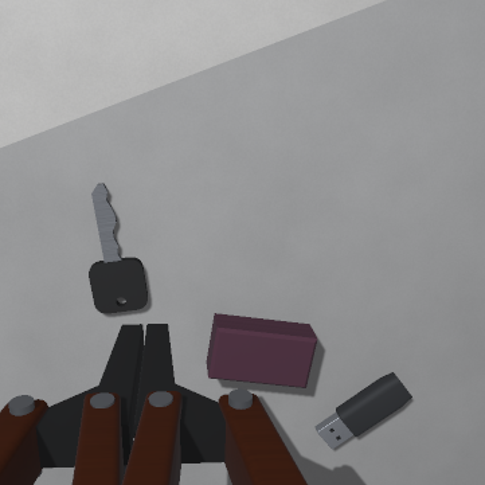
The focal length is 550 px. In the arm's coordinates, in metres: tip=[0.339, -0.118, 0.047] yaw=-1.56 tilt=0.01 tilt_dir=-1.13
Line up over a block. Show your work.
Block: pixel (261, 351)
Going straight down, the gripper lands at: (154, 249)
Error right in the image: about 0.042 m
Error up in the image: about -0.038 m
Image right, in the arm's axes = (cos(yaw), sin(yaw)) = (cos(-1.56), sin(-1.56)) = (0.011, -1.000)
Image up, in the arm's axes = (-sin(yaw), cos(yaw)) = (1.000, 0.011)
Move = error right * image right + error up * image up = 0.042 * (0.011, -1.000) + (-0.038) * (1.000, 0.011) = (-0.038, -0.042) m
Goal = tip + move = (0.339, -0.118) + (-0.038, -0.042) = (0.301, -0.160) m
Distance to move = sqrt((-0.038)^2 + (-0.042)^2) = 0.057 m
Lined up before the move (within 0.02 m)? 0.057 >= 0.02, so no
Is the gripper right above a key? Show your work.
Key: pixel (114, 268)
Going straight down, the gripper lands at: (154, 249)
Error right in the image: about -0.015 m
Error up in the image: about -0.006 m
Image right, in the arm's axes = (cos(yaw), sin(yaw)) = (cos(-1.56), sin(-1.56)) = (0.011, -1.000)
Image up, in the arm's axes = (-sin(yaw), cos(yaw)) = (1.000, 0.011)
Move = error right * image right + error up * image up = -0.015 * (0.011, -1.000) + (-0.006) * (1.000, 0.011) = (-0.006, 0.015) m
Goal = tip + move = (0.339, -0.118) + (-0.006, 0.015) = (0.333, -0.103) m
Distance to move = sqrt((-0.006)^2 + 0.015^2) = 0.016 m
Lined up (within 0.02 m)? 0.016 < 0.02, so yes
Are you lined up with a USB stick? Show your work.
USB stick: pixel (364, 410)
Going straight down, the gripper lands at: (154, 249)
Error right in the image: about 0.088 m
Error up in the image: about -0.072 m
Image right, in the arm's axes = (cos(yaw), sin(yaw)) = (cos(-1.56), sin(-1.56)) = (0.011, -1.000)
Image up, in the arm's axes = (-sin(yaw), cos(yaw)) = (1.000, 0.011)
Move = error right * image right + error up * image up = 0.088 * (0.011, -1.000) + (-0.072) * (1.000, 0.011) = (-0.071, -0.089) m
Goal = tip + move = (0.339, -0.118) + (-0.071, -0.089) = (0.268, -0.207) m
Distance to move = sqrt((-0.071)^2 + (-0.089)^2) = 0.114 m
Lined up (within 0.02 m)? 0.114 >= 0.02, so no
